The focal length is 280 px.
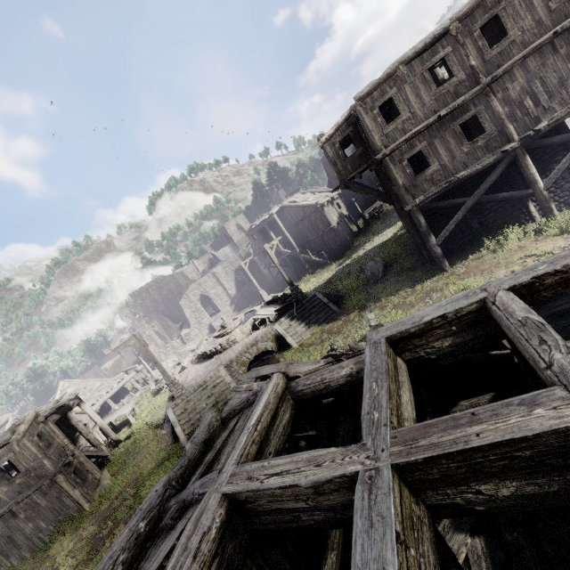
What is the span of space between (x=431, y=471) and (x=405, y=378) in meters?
2.00

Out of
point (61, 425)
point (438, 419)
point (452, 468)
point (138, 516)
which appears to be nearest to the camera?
point (452, 468)

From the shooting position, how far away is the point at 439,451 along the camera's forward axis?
269 cm

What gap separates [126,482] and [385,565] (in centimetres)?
1776

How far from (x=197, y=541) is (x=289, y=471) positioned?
137 cm

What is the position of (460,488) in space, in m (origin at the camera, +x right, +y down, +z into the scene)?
(1.69, 1.95, 2.73)

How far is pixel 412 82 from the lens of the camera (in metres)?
12.7

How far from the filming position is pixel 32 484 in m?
14.5

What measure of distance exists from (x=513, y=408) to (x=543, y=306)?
728cm

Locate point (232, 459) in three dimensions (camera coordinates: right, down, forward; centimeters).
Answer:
(-83, 273, 447)

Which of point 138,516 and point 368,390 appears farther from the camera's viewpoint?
point 138,516

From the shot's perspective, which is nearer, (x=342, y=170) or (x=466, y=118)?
(x=466, y=118)

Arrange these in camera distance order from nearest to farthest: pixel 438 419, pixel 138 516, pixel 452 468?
pixel 452 468 → pixel 438 419 → pixel 138 516

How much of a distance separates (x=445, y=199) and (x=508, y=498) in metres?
16.0

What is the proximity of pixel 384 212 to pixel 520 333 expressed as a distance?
35663mm

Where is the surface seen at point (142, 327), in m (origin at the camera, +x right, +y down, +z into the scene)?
(-22.01, 6.55, 44.16)

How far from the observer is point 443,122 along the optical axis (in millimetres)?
12766

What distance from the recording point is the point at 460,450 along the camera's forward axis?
102 inches

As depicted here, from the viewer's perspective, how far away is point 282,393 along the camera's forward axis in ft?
19.7

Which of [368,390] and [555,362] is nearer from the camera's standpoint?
[555,362]

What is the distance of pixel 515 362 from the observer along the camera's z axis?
662cm

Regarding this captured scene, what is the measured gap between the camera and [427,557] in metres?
2.48

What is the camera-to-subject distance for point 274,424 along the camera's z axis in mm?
5422
